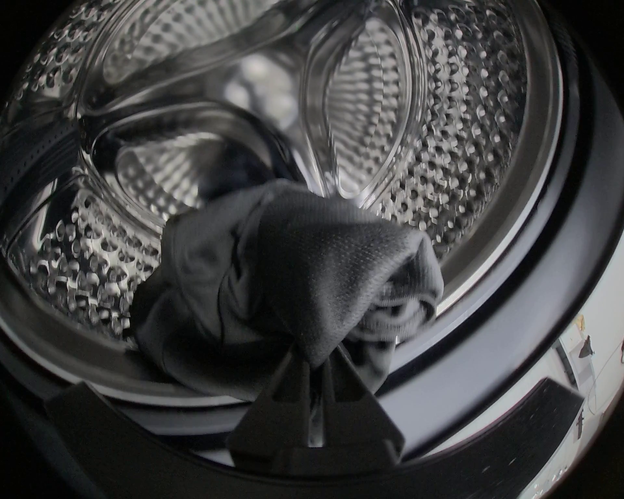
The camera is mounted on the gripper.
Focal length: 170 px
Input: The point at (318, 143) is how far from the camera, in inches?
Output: 7.9 in, roughly.
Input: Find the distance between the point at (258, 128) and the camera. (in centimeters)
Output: That's 17.0 cm.
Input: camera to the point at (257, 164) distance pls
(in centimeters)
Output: The point at (257, 164) sits about 20.5 cm away.
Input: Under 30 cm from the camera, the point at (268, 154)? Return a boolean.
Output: True
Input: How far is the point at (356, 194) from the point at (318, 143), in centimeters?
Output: I get 13.5 cm.
